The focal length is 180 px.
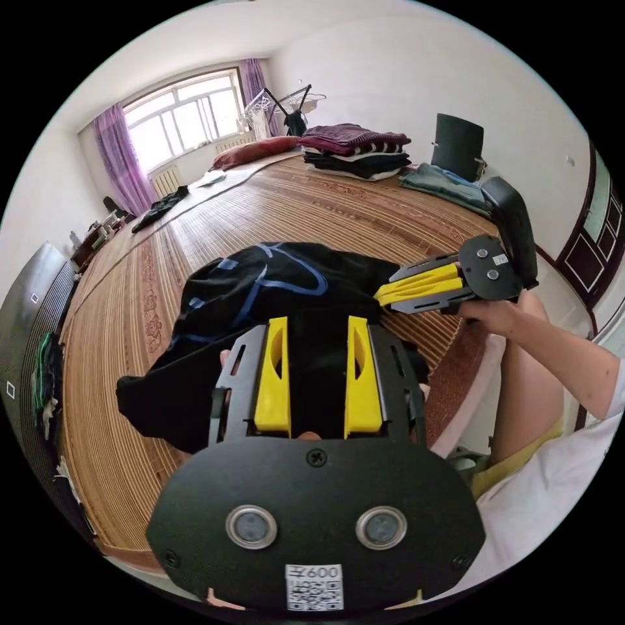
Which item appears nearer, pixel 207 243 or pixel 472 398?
pixel 472 398

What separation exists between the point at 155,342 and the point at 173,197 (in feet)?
4.24

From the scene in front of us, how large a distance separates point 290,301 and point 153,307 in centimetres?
39.4

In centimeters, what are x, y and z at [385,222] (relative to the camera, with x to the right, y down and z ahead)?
(17.4, -23.8, 40.6)

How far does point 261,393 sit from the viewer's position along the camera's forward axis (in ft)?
0.24

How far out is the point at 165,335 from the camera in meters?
0.30

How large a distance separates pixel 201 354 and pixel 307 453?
0.613 ft

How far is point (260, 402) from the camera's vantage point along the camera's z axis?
0.233 ft

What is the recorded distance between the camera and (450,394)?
0.20 meters

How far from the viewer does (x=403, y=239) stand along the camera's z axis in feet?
1.21

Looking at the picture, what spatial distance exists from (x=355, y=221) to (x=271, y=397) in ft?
1.54

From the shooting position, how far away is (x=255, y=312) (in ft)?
0.70

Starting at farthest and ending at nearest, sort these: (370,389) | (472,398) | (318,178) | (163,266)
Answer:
(318,178)
(163,266)
(472,398)
(370,389)

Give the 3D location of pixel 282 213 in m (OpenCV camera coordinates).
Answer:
(-0.101, -0.308, 0.493)

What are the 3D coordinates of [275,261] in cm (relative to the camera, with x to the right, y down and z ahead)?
(-5.6, -7.6, 24.0)

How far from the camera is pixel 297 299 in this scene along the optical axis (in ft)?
0.69

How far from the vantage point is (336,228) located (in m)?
0.42

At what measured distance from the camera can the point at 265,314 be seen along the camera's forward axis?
0.21 meters

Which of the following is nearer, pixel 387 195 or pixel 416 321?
pixel 416 321

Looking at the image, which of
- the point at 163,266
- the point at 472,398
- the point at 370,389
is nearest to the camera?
the point at 370,389

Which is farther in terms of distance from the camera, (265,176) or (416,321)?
(265,176)

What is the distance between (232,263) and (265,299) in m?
0.10

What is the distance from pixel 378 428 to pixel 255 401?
52 mm
